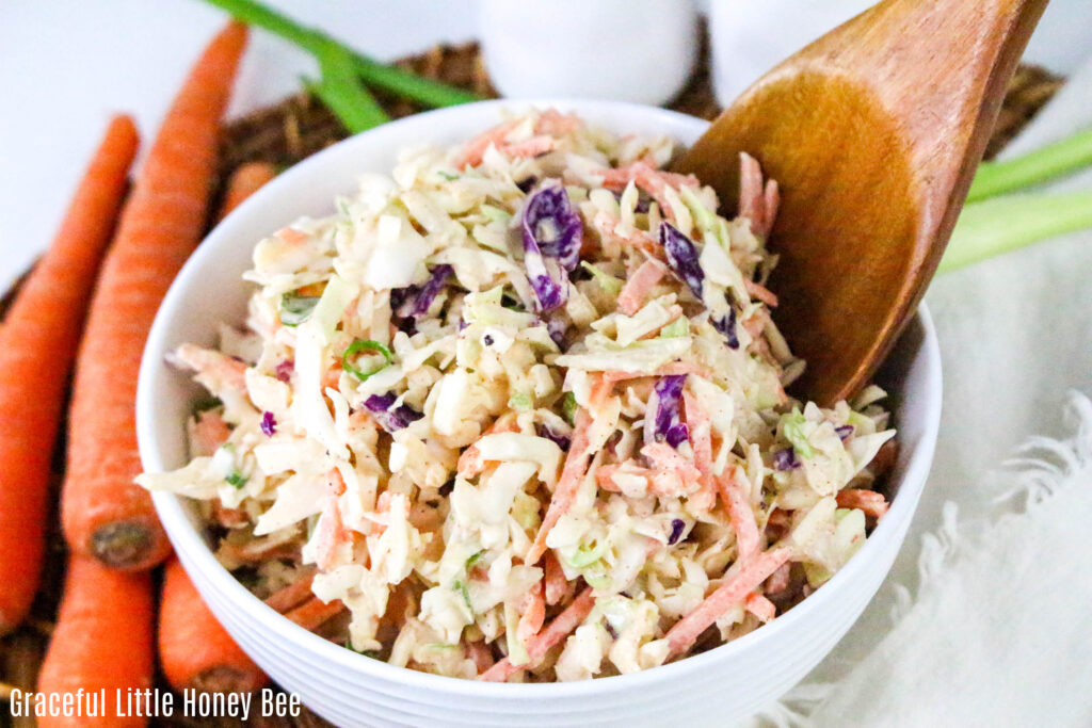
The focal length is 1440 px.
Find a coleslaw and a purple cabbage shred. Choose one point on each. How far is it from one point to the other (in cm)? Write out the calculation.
Coleslaw: pixel (526, 415), depth ≈ 27.6 cm
Purple cabbage shred: pixel (550, 243), depth ≈ 29.4 cm
Difference in the image plane ≈ 3.5 cm
Depth difference = 29.4 − 27.6 = 1.8 cm
Total distance = √(difference in the image plane² + depth difference²) = √(3.5² + 1.8²) = 3.9 cm
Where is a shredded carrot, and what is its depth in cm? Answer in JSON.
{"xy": [572, 468], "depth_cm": 27.3}
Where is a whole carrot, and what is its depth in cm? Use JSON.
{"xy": [131, 317], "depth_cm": 36.8}
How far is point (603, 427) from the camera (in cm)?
27.3
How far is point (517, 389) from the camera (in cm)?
27.8
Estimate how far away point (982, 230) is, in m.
0.353
